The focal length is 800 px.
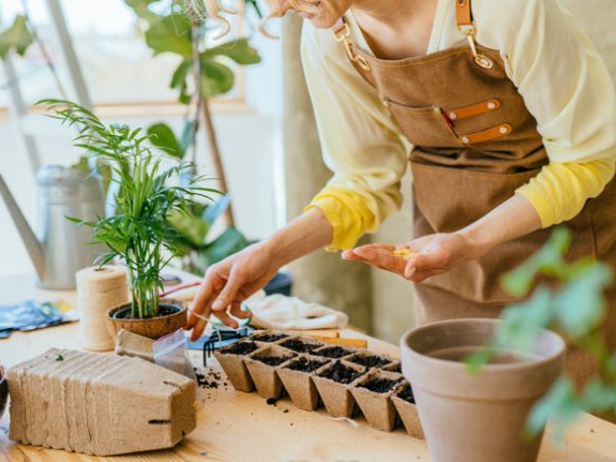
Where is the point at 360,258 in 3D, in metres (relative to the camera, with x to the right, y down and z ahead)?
(0.09, 0.05, 1.35)

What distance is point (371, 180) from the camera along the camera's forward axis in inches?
71.4

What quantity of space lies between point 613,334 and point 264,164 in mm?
3427

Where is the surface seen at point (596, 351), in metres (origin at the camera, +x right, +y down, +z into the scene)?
(0.22, 0.09, 0.61)

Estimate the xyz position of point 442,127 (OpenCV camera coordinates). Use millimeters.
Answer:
(281, -216, 1666)

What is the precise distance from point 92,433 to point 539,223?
0.86m

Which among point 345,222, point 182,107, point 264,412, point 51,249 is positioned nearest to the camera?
point 264,412

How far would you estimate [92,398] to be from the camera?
1.16 m

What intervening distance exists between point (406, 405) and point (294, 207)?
7.71ft

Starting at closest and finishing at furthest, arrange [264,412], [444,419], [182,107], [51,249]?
1. [444,419]
2. [264,412]
3. [51,249]
4. [182,107]

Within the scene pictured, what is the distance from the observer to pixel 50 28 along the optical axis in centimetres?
281

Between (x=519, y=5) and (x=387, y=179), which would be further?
(x=387, y=179)

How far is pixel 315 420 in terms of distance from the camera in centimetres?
126

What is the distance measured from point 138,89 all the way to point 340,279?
1955 mm

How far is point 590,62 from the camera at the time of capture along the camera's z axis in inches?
59.4

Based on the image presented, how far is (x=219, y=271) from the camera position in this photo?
1573mm

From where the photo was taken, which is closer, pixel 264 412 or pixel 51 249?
pixel 264 412

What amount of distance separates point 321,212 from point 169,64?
3.40m

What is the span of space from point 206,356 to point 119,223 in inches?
13.3

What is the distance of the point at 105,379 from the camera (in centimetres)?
116

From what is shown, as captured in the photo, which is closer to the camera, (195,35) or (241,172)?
(195,35)

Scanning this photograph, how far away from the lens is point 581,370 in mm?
1677

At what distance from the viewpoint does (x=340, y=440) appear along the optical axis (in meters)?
1.18
